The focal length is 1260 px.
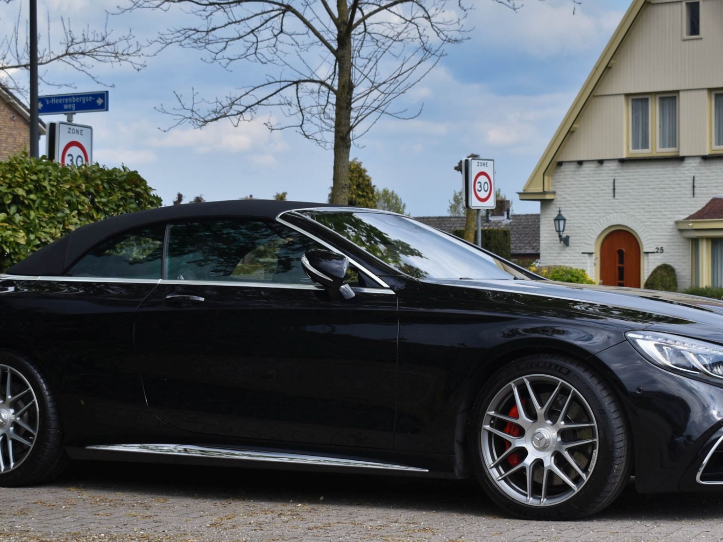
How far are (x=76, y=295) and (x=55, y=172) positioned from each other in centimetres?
381

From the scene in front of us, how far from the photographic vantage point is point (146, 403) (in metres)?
6.86

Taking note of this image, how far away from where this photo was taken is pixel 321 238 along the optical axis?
675cm

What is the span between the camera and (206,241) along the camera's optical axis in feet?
23.3

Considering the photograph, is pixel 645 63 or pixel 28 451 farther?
pixel 645 63

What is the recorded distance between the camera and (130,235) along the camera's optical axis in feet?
24.0

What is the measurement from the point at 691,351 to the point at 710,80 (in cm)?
2705

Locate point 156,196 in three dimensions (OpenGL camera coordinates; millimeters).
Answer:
(-1937, 705, -11866)

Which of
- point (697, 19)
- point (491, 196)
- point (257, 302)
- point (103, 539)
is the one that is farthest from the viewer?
point (697, 19)

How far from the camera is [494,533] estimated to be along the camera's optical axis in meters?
5.72

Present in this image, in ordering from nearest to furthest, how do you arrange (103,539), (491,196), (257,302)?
(103,539)
(257,302)
(491,196)

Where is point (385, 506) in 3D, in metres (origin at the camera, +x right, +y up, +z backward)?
(0.12, -1.22, -6.51)

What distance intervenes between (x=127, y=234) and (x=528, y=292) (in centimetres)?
244

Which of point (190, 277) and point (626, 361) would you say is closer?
point (626, 361)

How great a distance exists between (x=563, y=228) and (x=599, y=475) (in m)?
28.6

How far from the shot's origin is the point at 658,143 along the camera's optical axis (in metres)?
32.7

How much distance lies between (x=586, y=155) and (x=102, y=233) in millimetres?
27412

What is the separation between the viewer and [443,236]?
740 cm

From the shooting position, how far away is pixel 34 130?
58.7 feet

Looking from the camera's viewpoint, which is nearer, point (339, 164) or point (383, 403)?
point (383, 403)

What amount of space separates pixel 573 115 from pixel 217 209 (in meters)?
27.4

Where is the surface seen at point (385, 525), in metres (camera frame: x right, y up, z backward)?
(0.11, -1.21, -5.96)

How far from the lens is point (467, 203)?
1891 centimetres
